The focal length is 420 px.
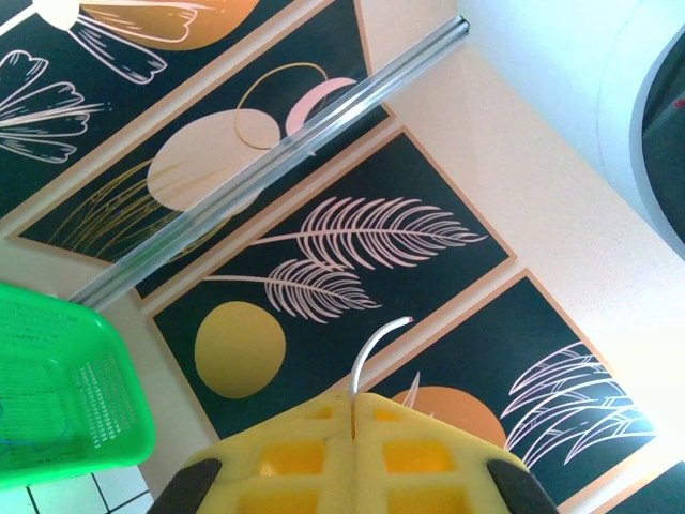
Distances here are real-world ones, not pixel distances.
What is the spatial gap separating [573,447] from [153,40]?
825 mm

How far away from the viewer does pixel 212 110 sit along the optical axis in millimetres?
643

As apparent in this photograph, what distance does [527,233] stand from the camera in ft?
2.405

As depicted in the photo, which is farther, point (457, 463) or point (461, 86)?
point (461, 86)

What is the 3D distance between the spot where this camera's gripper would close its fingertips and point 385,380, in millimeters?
667

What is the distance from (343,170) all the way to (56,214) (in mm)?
483

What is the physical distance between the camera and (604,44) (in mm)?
1936

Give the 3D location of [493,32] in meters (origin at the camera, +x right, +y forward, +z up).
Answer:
(0.930, 2.543, 1.374)

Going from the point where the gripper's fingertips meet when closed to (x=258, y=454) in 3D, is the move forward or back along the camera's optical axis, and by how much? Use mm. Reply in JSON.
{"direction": "back", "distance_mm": 26}

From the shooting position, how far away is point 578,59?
6.963 ft

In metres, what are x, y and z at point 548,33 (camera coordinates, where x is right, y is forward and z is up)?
(1.080, 2.175, 1.171)

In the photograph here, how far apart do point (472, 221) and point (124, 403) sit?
650 mm

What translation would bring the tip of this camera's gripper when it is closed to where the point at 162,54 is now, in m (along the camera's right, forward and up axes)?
(-0.221, 0.424, 0.287)

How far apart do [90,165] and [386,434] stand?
2.140 feet

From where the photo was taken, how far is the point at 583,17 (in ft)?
6.330

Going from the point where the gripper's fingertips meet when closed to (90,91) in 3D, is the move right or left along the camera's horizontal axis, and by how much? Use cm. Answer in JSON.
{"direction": "left", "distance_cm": 30.1}

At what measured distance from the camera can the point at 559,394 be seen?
679 mm

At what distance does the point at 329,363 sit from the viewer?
0.756 m

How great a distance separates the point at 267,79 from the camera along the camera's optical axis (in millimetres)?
657

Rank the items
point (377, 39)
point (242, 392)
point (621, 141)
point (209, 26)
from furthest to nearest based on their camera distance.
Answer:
point (621, 141) > point (242, 392) > point (377, 39) > point (209, 26)

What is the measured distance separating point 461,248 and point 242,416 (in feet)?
1.628

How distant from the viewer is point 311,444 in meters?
0.071

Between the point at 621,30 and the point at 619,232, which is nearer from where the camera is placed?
the point at 619,232

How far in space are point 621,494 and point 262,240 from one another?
2.374 ft

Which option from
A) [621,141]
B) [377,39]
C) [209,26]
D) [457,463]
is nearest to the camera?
[457,463]

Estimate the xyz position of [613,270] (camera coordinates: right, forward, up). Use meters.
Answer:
(0.452, 0.693, -0.018)
